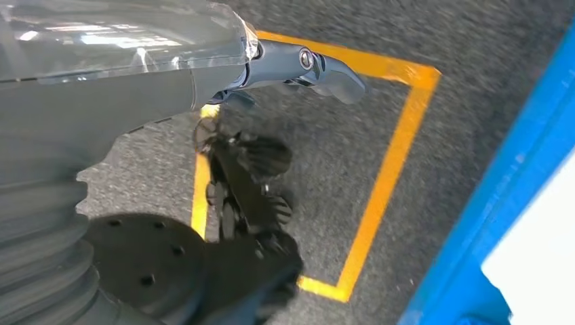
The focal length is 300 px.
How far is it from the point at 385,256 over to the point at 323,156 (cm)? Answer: 26.9
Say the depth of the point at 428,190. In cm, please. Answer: 58.0
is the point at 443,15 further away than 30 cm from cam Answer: yes
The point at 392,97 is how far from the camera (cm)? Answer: 53.8
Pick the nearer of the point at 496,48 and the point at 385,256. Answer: point at 496,48
